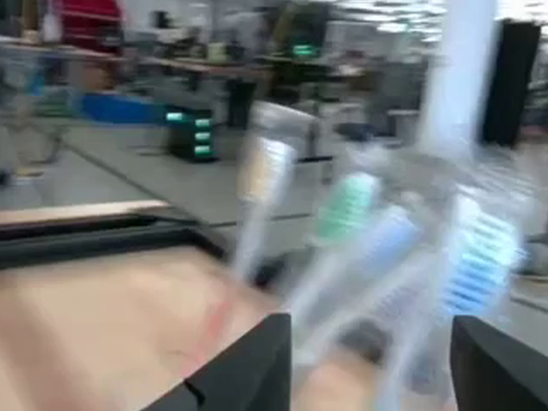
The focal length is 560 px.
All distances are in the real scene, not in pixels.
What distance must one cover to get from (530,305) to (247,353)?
9.999 ft

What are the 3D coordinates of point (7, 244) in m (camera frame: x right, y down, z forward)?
(-0.247, 0.037, 0.538)

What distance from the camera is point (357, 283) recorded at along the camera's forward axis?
7.66 inches

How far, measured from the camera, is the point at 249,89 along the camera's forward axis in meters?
5.313

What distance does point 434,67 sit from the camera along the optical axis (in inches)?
220.88

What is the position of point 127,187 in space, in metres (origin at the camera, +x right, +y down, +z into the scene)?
(-0.998, -0.117, 3.940)

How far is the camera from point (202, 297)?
19.86 inches

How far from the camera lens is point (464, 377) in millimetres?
92

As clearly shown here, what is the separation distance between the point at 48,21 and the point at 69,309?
5.417m

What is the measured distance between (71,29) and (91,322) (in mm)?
5395

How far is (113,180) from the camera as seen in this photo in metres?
4.021

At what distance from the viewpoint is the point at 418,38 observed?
17.954ft

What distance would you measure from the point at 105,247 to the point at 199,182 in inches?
153.69

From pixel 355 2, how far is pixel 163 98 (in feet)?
6.751

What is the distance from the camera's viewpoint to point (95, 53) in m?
5.332

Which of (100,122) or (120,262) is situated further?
(100,122)

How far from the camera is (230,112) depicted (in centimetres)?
537.7

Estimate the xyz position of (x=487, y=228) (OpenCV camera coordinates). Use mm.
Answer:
(69, 7, 174)

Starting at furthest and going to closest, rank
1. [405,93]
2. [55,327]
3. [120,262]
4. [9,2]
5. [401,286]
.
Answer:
[9,2], [405,93], [120,262], [55,327], [401,286]

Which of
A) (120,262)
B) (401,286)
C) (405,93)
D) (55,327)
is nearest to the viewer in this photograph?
(401,286)

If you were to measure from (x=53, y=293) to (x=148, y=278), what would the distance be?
8.5cm

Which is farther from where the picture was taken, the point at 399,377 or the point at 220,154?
the point at 220,154

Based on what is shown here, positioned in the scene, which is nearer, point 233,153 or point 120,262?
point 120,262
